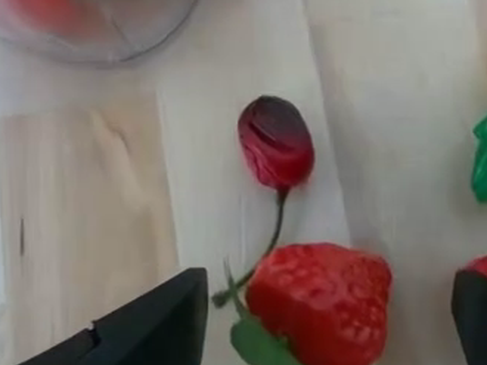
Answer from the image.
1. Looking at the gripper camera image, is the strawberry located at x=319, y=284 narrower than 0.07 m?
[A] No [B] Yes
B
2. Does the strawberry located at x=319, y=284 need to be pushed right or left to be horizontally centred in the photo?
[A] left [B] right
A
